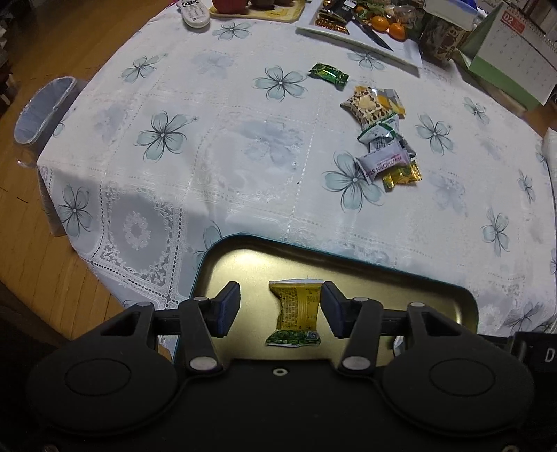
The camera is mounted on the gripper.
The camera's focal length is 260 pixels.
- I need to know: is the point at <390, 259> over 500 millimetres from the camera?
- No.
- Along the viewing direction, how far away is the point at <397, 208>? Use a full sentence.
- The point at <397, 208> sits 293 millimetres from the camera.
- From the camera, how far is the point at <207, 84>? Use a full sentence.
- The range from the camera to the point at <207, 84> is 331 millimetres.
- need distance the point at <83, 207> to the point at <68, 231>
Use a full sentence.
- The Euclidean distance from the point at <83, 207> to the point at <68, 231> measures 51 millimetres.
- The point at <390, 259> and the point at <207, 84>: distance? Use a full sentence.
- The vector from the point at <390, 259> to the point at <207, 84> has a length of 342 millimetres.
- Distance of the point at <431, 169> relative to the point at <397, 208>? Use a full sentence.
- The point at <397, 208> and the point at <431, 169> are 95 millimetres apart.
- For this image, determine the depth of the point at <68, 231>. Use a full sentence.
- Relative to the camera, the point at <68, 231> sits at a depth of 295 millimetres.
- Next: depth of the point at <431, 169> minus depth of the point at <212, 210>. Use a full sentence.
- The depth of the point at <431, 169> exceeds that of the point at <212, 210> by 45 millimetres.
